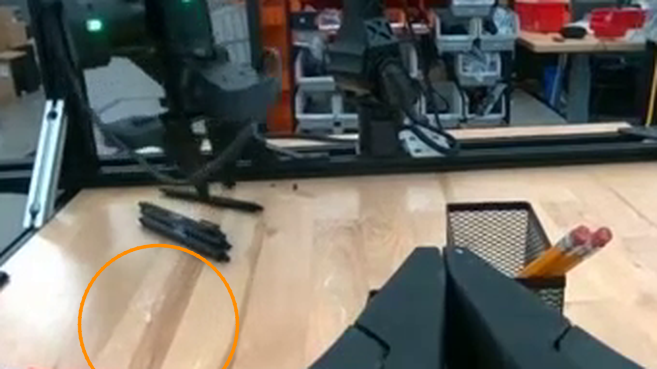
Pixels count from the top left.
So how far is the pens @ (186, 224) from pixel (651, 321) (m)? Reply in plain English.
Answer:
Somewhere around 0.408 meters.
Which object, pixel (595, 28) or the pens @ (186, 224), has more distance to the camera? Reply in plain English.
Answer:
Probably pixel (595, 28).
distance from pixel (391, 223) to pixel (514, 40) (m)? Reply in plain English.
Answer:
roughly 1.652 meters
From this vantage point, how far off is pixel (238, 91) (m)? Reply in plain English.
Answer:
Approximately 0.552 meters.
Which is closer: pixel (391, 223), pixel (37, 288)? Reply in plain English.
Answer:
Pretty sure it's pixel (37, 288).
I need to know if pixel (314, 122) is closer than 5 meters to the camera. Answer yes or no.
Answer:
yes
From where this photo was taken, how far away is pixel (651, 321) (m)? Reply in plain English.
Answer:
Somewhere near 0.424 meters.
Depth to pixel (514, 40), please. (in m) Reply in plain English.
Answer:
Approximately 2.063 meters.
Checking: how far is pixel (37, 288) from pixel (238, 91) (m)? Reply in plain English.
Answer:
Somewhere around 0.229 meters.
